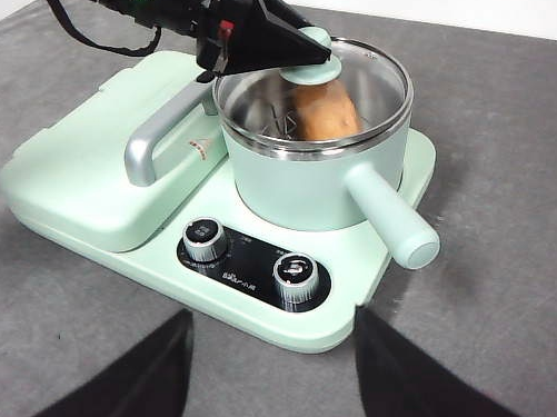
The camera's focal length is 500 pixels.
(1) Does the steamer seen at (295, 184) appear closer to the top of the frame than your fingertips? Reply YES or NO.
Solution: YES
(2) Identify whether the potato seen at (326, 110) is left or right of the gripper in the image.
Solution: right
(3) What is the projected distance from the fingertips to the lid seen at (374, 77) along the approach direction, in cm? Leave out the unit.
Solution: 32.1
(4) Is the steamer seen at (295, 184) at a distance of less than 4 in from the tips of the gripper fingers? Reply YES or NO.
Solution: NO
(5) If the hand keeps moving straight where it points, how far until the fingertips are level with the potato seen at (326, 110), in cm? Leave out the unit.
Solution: 29.0
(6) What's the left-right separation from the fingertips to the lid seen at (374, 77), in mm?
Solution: right by 86
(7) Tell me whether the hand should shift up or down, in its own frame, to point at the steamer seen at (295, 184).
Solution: down
